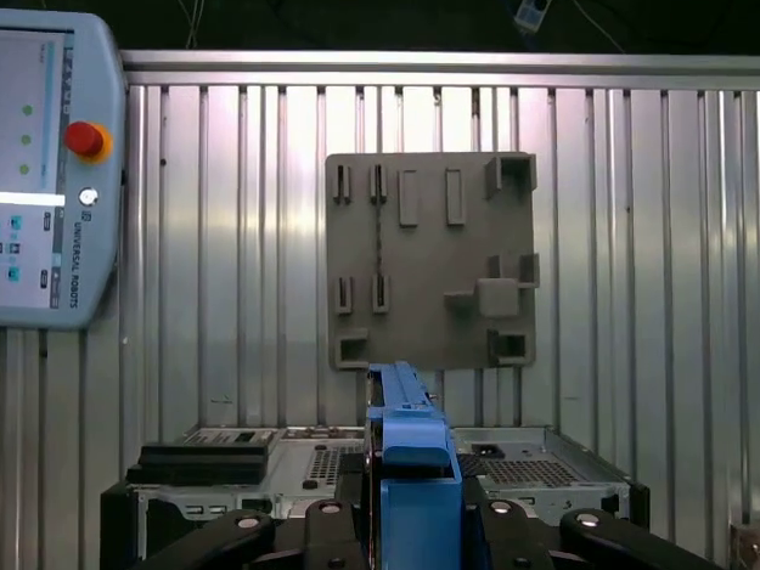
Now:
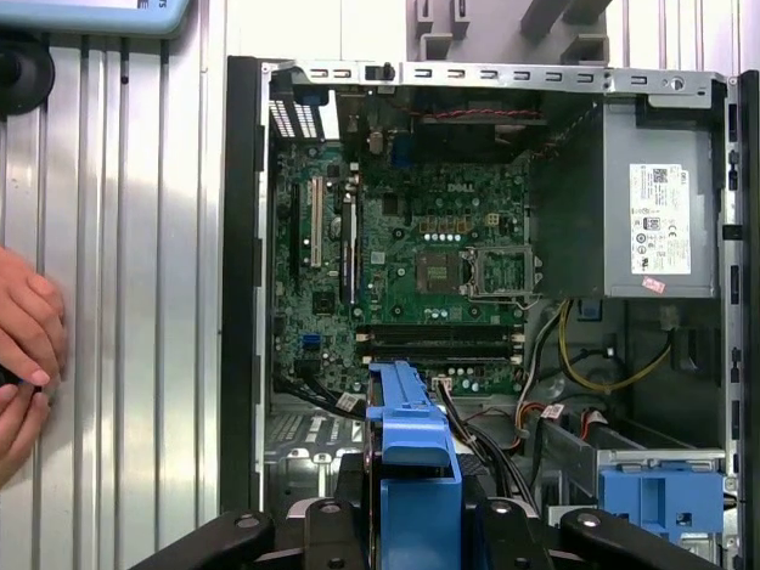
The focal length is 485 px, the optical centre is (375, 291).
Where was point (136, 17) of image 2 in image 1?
[48, 315]
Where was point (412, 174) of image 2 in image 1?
hidden
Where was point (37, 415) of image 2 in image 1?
out of view
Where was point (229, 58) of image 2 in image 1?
[102, 497]
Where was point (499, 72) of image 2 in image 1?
hidden
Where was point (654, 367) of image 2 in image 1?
out of view
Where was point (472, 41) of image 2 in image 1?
[395, 317]
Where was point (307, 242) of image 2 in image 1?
hidden
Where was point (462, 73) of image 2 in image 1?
hidden
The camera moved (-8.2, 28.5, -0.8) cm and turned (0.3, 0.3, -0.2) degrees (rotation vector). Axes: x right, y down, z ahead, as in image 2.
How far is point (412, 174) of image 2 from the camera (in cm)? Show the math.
Same point in image 1: hidden, so can't triangulate
Estimated depth: about 47.4 cm
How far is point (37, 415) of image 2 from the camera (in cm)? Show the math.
Same point in image 1: out of view, so can't triangulate
Estimated depth: about 44.7 cm
